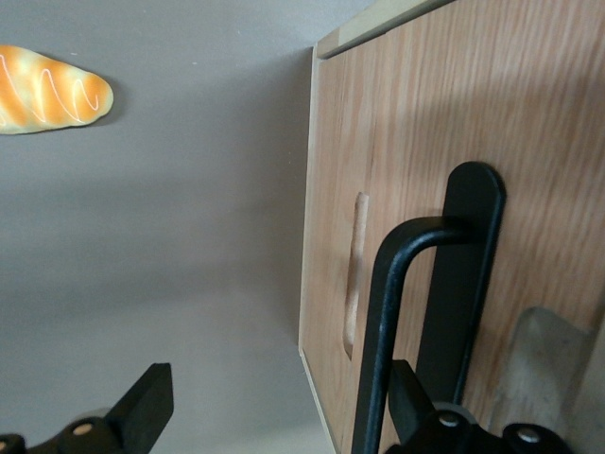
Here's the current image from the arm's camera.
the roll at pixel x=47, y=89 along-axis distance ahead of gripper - 0.144 metres
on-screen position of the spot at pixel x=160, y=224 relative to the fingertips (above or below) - above
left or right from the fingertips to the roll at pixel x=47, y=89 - left
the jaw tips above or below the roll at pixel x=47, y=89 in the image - below
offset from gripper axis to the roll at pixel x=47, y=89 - left by 0.185 metres / up by 0.141 metres
